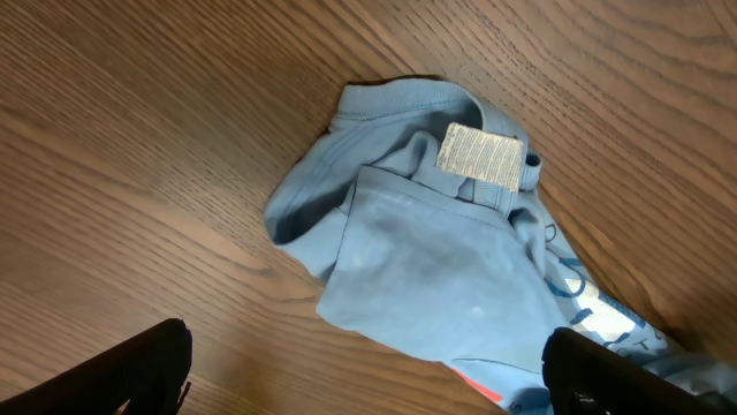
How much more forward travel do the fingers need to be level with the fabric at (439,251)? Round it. The remaining forward travel before the fingers are even with the fabric at (439,251) is 12 centimetres.
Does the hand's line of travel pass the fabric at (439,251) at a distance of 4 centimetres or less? no
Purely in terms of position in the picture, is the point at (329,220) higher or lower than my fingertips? In the picture, the point at (329,220) appears higher than the fingertips.
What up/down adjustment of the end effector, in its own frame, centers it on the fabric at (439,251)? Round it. The up/down offset of the fabric at (439,251) from the tool axis, in the gripper's frame, is 5 centimetres down.
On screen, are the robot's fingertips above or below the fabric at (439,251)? The robot's fingertips appear below the fabric at (439,251) in the camera image.
